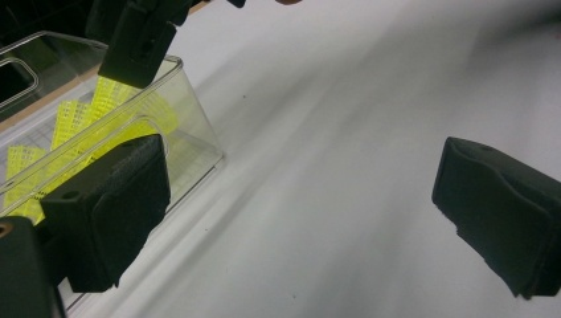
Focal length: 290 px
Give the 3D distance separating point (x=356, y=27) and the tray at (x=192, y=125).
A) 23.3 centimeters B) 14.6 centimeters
A)
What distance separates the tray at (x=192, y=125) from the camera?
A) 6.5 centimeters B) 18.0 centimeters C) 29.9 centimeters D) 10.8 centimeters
B)
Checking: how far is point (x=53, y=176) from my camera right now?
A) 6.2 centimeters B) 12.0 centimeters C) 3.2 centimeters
B)
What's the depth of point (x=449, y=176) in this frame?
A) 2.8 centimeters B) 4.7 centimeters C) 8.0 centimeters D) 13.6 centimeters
C)
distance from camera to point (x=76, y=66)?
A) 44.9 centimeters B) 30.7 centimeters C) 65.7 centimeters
B)
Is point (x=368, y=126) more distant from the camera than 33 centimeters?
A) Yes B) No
B)
